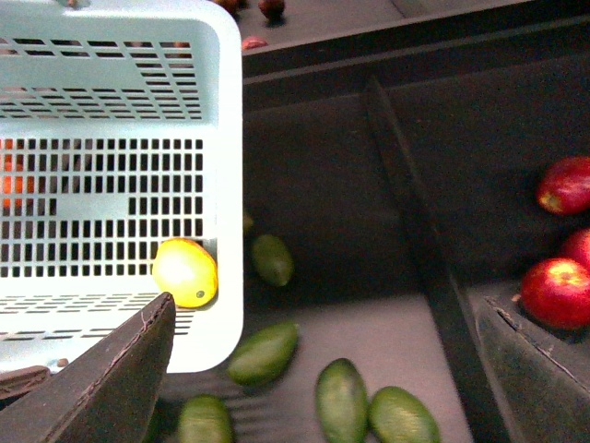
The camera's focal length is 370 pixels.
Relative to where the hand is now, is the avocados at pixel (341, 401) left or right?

Right.

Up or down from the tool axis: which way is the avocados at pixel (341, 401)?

Down.

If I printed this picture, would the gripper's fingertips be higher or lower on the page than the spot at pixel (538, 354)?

Higher.

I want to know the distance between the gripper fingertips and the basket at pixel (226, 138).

0.204 m.

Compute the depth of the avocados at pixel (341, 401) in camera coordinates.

0.396 m.

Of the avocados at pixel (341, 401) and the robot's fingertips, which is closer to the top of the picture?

The robot's fingertips.

